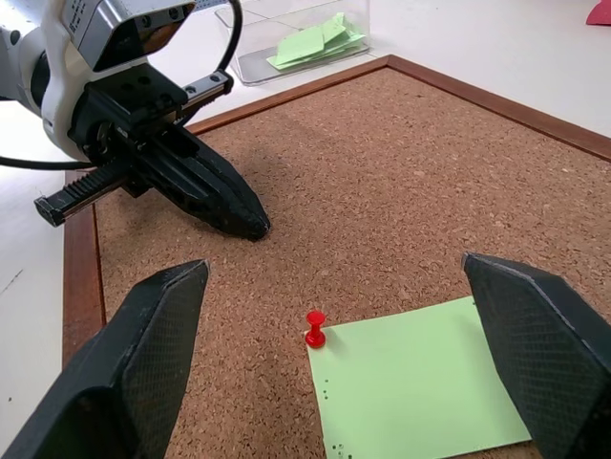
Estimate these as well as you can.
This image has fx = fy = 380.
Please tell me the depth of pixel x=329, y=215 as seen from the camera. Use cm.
19.5

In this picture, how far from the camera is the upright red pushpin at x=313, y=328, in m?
0.139

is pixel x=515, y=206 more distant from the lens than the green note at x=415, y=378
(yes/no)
yes

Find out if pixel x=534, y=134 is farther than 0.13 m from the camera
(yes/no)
yes

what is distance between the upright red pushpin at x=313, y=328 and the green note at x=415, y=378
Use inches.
1.5

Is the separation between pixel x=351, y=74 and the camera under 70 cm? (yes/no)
yes

